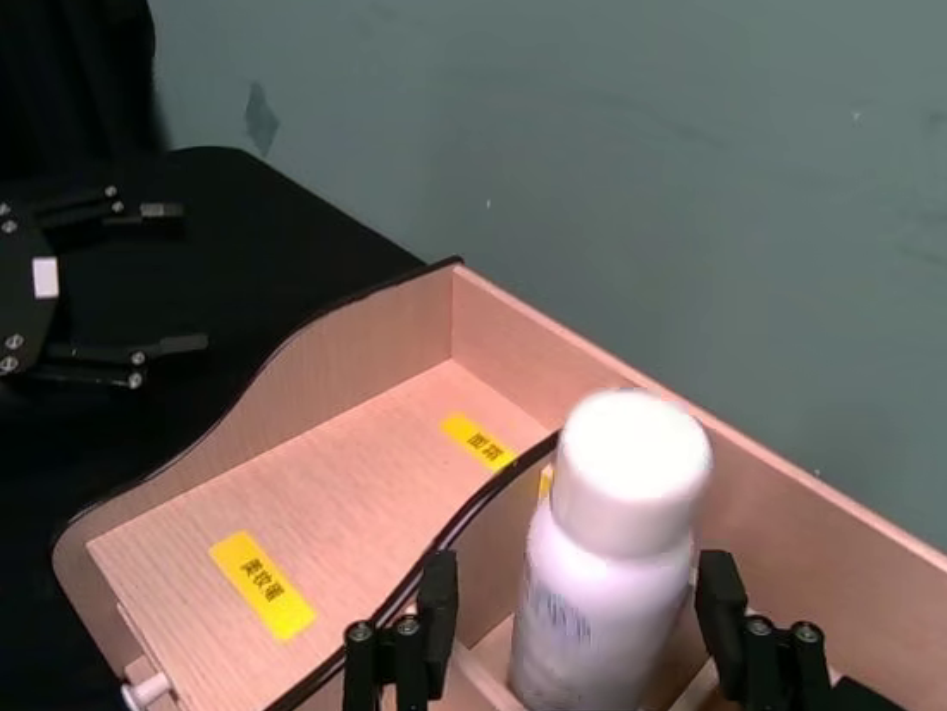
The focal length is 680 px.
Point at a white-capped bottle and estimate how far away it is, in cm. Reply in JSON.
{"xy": [610, 536], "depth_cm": 15.1}
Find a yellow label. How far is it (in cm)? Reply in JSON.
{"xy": [238, 556], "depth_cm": 24.1}
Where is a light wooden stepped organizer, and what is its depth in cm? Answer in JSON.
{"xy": [334, 463], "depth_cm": 28.1}
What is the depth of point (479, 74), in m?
0.46
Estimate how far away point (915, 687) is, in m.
0.23
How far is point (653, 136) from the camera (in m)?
0.39
